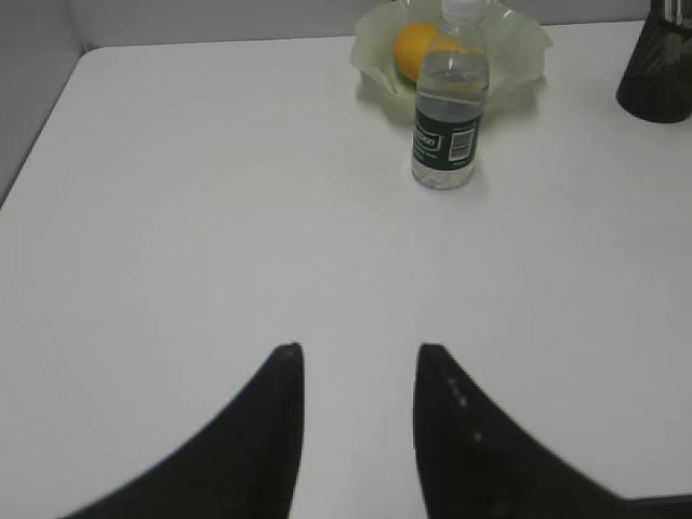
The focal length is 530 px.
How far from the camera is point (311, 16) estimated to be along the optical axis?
0.67m

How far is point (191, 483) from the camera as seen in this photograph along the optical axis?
68 millimetres

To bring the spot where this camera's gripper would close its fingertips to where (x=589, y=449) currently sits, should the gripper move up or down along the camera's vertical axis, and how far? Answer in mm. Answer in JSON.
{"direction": "down", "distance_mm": 95}

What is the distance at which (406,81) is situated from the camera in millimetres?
610

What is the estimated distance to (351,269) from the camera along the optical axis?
0.44 metres

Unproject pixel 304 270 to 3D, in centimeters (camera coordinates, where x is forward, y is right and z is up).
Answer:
(43.6, -3.4, -2.4)

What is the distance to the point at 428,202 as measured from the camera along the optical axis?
48.5cm

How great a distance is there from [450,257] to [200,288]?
205 mm

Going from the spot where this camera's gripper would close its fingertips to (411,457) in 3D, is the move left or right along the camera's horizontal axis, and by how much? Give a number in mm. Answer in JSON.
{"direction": "right", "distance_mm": 38}

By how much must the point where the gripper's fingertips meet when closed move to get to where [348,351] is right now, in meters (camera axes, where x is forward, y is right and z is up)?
(0.266, -0.001, -0.045)

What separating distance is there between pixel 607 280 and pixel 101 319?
1.295 ft

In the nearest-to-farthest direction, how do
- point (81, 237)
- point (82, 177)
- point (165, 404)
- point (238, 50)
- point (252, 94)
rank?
point (165, 404) < point (81, 237) < point (82, 177) < point (252, 94) < point (238, 50)

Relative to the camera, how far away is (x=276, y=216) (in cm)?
47.9

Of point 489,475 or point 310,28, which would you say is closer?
point 489,475

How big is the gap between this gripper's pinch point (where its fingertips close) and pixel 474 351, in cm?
28.2

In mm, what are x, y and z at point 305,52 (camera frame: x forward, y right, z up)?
(669, -51, 237)

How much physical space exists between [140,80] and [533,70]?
1.457 ft

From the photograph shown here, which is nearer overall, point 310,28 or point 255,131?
point 255,131

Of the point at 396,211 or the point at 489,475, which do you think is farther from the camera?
the point at 396,211

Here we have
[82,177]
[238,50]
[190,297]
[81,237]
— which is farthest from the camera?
[238,50]

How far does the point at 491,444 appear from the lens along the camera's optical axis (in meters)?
0.08

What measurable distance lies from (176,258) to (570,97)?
17.64 inches

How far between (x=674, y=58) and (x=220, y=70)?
1.590 feet

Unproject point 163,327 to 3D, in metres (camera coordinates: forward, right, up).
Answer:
(0.405, -0.138, -0.065)

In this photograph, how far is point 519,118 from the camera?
1.861ft

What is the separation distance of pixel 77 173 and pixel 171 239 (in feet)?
0.47

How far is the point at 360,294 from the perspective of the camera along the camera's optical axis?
41.9 centimetres
